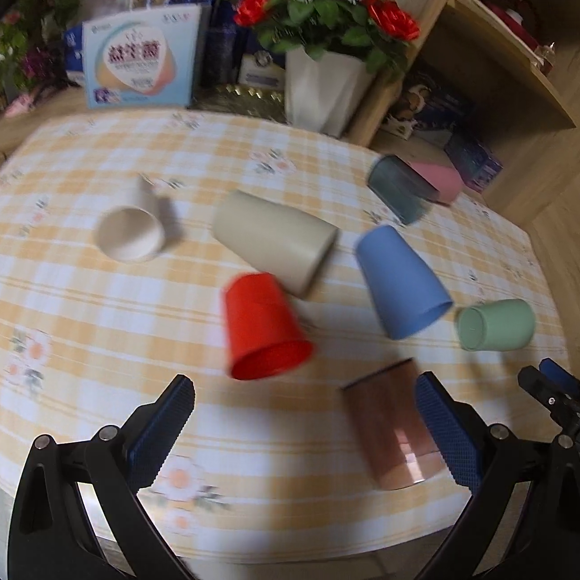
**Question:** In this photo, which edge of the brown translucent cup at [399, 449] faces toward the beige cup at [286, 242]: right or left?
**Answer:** left

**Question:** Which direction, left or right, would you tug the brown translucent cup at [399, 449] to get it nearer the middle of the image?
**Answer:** left

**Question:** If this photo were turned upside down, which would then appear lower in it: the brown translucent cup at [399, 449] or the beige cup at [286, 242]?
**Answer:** the beige cup

